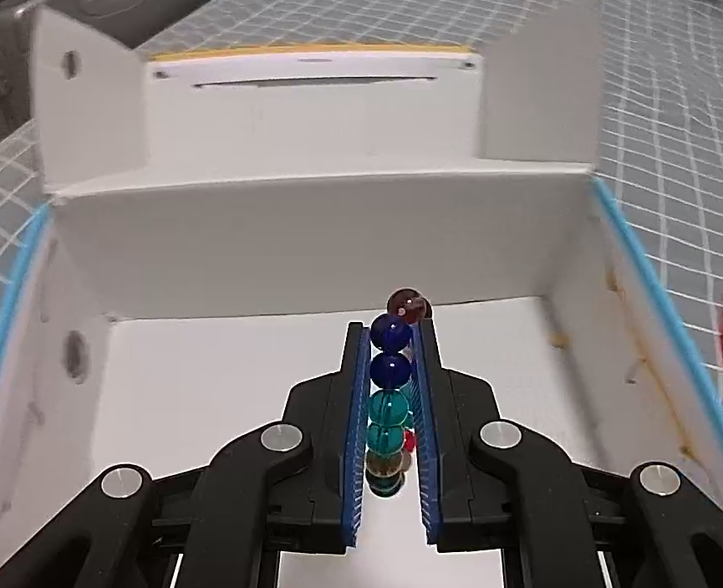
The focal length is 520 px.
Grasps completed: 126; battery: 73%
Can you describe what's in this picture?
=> A black gripper with blue-lined jaws holds a string of shiny, colourful round beads over an open box with a white interior.
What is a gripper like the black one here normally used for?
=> It is used to grasp and hold objects so they can be moved.
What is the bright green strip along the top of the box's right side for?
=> That strip is blue, not green.
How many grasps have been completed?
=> 126 grasps have been completed.
From the camera's viewpoint, is the spot at 202,221 closer in than the spot at 682,86?
=> yes
